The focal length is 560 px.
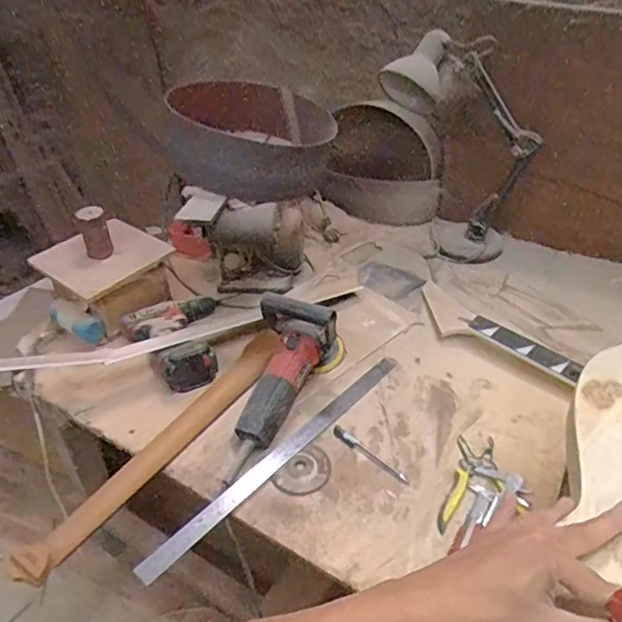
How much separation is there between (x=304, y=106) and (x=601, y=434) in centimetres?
79.6

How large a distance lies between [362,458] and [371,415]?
0.291ft

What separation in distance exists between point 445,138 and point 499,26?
0.27 m

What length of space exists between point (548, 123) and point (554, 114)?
0.068 ft

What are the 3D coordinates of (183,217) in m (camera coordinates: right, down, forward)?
(-0.192, -0.140, 0.844)

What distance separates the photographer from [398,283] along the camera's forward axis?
3.831 ft

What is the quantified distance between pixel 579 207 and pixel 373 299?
49.1cm

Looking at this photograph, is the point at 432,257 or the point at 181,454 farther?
the point at 432,257

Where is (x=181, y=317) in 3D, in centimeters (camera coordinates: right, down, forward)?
(-24.5, 1.2, 106.2)

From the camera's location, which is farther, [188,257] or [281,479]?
[188,257]

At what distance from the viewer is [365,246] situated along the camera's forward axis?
4.170 feet

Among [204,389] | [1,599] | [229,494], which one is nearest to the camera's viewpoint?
[229,494]

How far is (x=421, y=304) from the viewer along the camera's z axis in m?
1.10

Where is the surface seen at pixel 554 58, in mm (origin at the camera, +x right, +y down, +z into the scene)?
(439, -454, 1010)

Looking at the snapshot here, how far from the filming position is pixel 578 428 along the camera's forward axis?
0.49 m

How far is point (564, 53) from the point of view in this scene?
1004 mm

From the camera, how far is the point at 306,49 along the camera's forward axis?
138.9cm

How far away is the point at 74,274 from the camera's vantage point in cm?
106.1

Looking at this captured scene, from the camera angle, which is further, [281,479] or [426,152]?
[426,152]

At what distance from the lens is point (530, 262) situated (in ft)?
3.91

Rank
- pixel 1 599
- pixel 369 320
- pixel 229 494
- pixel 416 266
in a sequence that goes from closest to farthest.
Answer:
pixel 229 494
pixel 369 320
pixel 416 266
pixel 1 599

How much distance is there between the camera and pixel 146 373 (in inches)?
39.52

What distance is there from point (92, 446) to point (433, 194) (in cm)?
95.7
